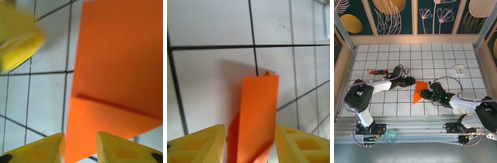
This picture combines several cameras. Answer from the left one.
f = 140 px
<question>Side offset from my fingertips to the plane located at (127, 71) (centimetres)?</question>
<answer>Right 4.7 cm</answer>
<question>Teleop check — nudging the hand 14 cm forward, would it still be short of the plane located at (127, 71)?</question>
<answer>No</answer>
